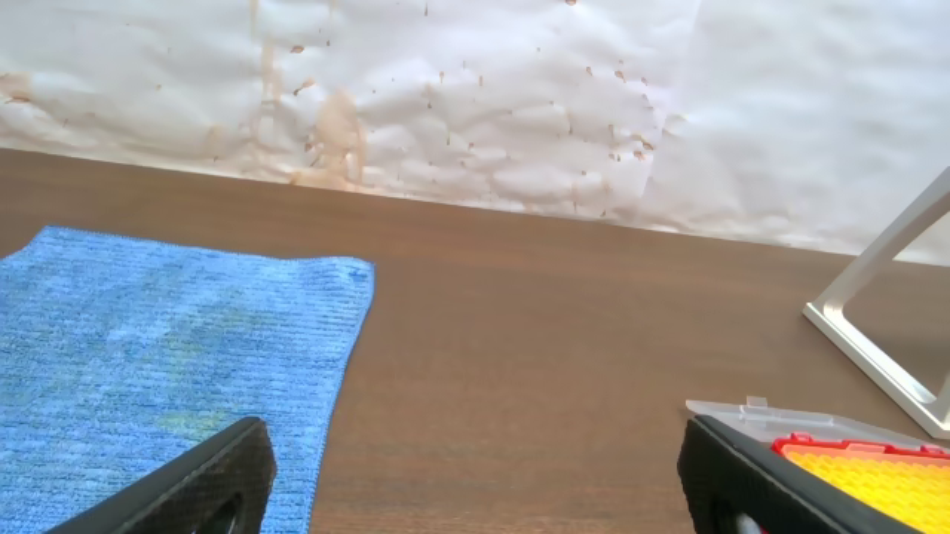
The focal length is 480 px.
the box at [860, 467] vert. offset from the gripper axis, wrist cam	down 13 centimetres
the cloth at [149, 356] L/R of the jaws	left
end effector lateral offset to the box	right 20 centimetres
forward gap from the jaw tips along the gripper's pointing direction to the box	12 centimetres
the cloth offset from the jaw tips along pointing direction	18 centimetres
